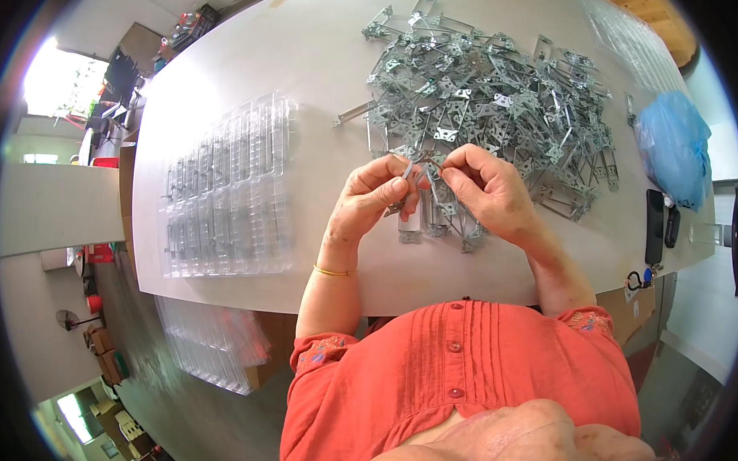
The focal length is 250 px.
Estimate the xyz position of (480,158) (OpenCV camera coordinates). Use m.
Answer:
(0.117, -0.077, 0.235)

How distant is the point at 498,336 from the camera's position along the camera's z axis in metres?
0.229

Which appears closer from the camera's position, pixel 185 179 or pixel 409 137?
pixel 409 137

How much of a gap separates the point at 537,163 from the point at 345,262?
1.093 ft

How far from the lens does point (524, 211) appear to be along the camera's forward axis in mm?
223

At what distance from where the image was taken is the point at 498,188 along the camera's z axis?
23.0 cm

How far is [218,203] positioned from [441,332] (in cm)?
46.4

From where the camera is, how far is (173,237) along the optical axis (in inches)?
18.95

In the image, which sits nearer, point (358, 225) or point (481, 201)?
point (481, 201)

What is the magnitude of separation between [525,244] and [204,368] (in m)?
0.973

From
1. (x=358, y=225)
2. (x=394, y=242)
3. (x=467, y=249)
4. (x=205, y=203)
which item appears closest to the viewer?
(x=358, y=225)

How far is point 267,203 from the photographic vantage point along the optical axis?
1.371 ft

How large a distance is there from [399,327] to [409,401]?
0.310ft

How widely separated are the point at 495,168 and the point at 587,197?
243 mm

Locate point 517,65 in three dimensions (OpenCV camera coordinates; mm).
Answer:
(269, -308, 317)

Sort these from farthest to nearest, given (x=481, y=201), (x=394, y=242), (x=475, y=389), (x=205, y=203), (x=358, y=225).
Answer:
(x=205, y=203)
(x=394, y=242)
(x=358, y=225)
(x=481, y=201)
(x=475, y=389)

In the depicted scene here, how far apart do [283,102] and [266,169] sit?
13.3 cm

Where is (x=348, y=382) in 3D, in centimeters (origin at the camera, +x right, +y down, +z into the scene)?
(-2.5, 17.6, 24.7)

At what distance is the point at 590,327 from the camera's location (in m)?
0.208

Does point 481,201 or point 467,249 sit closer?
point 481,201

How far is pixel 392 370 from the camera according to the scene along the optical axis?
0.747 feet

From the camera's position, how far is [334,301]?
365mm

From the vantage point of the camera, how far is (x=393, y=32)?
0.381 m
